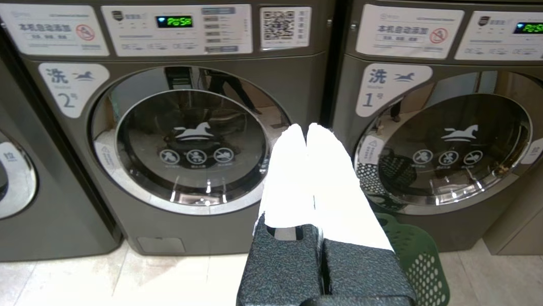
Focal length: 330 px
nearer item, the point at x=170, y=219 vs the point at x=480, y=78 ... point at x=480, y=78
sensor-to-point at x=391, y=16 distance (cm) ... 66.3
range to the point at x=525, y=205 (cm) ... 117.1
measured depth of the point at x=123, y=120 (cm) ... 85.2
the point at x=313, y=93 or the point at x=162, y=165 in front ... point at x=313, y=93
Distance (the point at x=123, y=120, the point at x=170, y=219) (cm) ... 43.5
